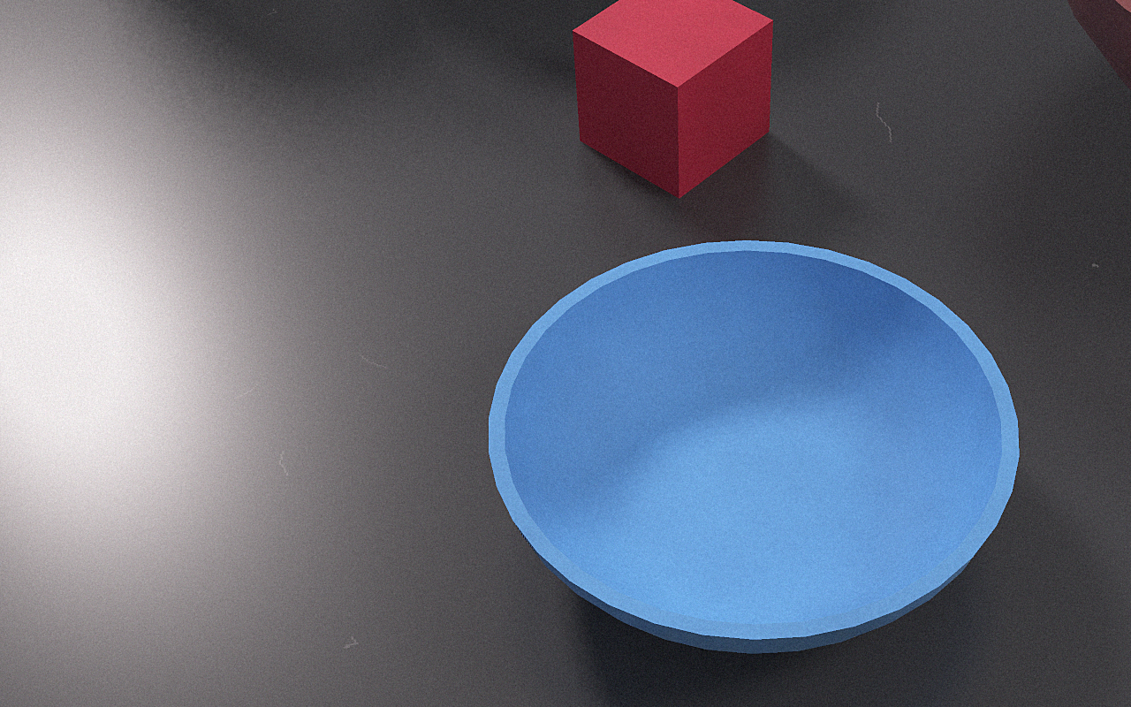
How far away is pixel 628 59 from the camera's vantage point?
381 mm

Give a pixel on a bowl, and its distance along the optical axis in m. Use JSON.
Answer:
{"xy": [753, 444], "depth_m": 0.339}

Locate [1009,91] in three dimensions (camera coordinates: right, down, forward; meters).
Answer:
(0.107, -0.063, 0.416)

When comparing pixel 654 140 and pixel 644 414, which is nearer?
pixel 644 414

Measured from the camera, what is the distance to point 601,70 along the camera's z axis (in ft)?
1.281

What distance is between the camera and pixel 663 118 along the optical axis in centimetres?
38.4

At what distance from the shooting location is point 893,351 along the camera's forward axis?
340mm

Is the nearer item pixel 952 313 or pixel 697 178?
pixel 952 313

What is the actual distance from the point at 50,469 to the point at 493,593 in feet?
0.320

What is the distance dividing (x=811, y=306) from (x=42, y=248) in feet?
0.583

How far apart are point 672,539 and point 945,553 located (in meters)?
0.051

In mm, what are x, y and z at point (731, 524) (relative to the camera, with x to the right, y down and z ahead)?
(31, 32, 326)

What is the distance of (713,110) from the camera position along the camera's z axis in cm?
38.8

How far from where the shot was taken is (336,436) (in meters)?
0.352

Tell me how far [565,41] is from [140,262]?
123 millimetres

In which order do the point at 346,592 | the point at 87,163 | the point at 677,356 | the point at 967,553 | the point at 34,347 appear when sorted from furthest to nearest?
the point at 87,163
the point at 34,347
the point at 677,356
the point at 346,592
the point at 967,553

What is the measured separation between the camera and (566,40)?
1.447 ft

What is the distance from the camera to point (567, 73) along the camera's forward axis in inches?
16.98
